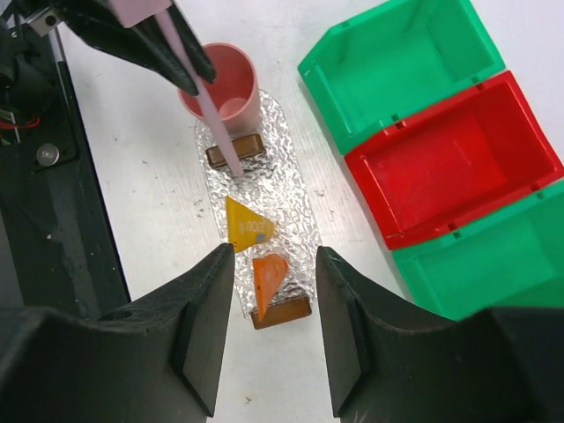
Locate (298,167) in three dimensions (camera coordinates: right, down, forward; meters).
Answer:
(0.022, -0.052, 0.431)

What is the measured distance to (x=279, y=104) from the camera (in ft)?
1.441

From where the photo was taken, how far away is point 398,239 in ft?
1.227

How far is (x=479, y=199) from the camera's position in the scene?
0.383 meters

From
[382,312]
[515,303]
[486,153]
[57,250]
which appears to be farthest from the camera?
[57,250]

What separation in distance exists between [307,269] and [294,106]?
0.669 feet

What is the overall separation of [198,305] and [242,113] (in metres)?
0.278

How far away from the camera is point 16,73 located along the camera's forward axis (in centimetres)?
39.1

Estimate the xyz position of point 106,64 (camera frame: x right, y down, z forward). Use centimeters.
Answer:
(-23.3, -19.5, 46.1)

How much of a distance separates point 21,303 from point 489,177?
0.608m

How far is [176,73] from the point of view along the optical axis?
176 mm

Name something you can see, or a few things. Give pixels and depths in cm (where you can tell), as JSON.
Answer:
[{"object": "brown handle block", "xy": [234, 152]}, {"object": "pink cup", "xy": [221, 82]}, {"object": "slim pink toothbrush", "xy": [208, 107], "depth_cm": 20.7}, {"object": "clear tray", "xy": [269, 164]}, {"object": "yellow toothpaste tube", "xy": [245, 230], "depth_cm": 29.4}]

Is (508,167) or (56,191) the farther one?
(56,191)

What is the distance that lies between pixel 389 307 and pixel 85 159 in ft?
1.552

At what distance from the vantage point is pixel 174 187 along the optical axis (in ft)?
1.451

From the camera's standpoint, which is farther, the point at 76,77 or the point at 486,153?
the point at 76,77

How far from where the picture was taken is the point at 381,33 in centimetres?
39.7

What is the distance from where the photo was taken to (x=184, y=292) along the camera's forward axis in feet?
0.299
